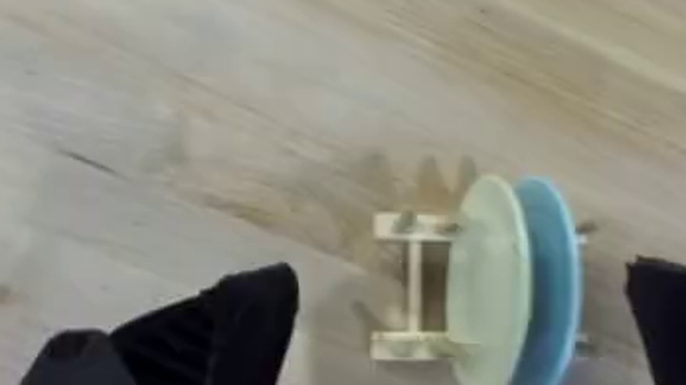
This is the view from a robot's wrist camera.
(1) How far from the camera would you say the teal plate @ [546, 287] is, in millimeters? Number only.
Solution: 329
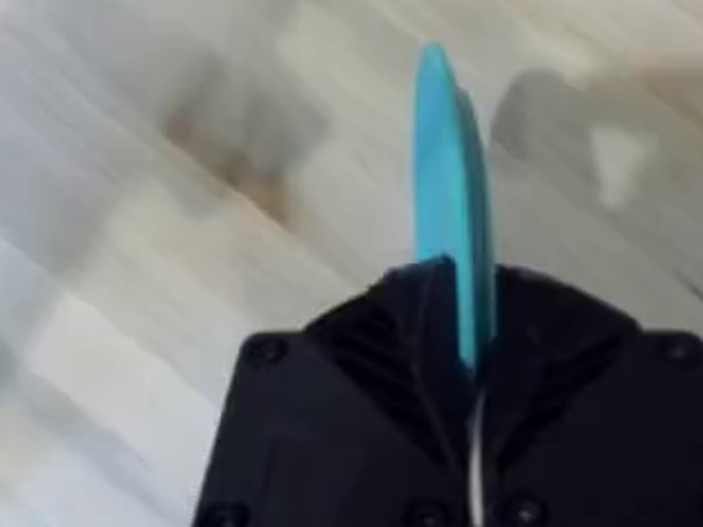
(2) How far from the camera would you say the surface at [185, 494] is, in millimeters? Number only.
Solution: 422
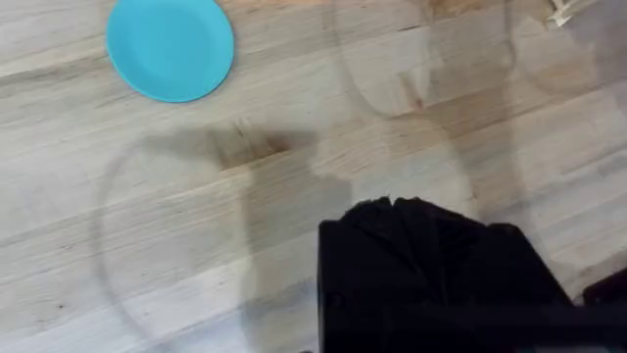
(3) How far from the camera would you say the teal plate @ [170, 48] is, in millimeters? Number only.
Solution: 344
